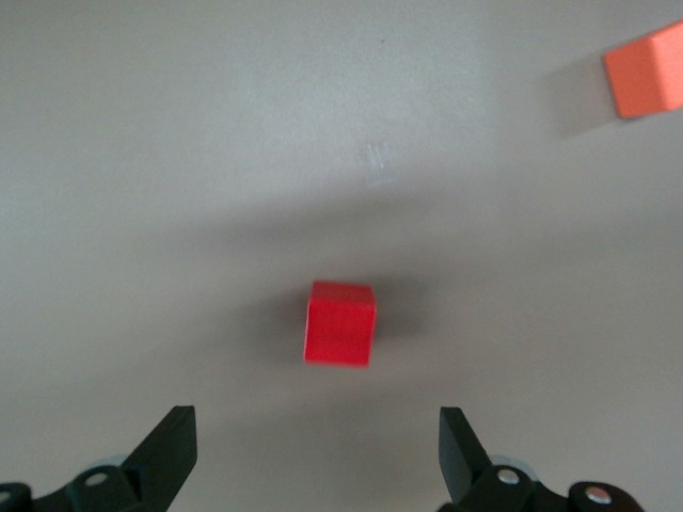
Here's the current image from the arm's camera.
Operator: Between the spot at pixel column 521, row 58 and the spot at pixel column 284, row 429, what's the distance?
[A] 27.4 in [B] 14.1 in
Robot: B
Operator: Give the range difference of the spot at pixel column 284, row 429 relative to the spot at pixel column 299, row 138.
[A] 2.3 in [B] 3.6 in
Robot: A
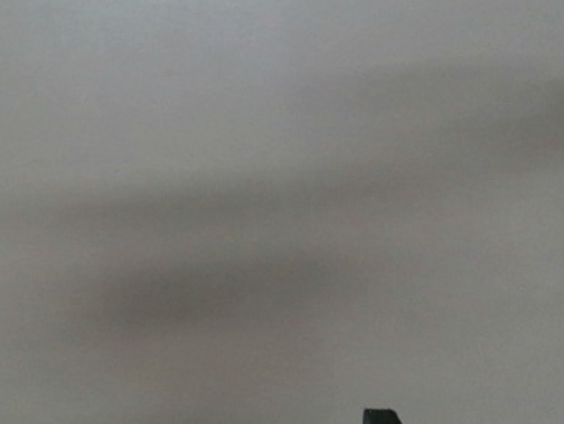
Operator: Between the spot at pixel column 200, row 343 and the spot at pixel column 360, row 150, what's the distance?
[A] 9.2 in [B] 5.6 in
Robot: A
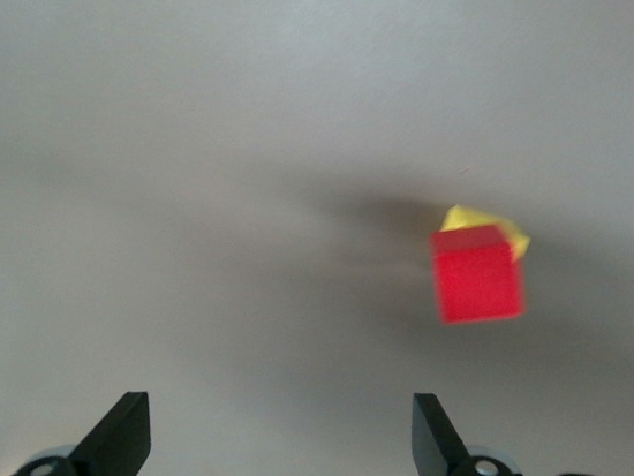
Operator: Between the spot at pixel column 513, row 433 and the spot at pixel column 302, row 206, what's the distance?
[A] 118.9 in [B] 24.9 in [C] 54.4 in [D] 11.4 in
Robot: D
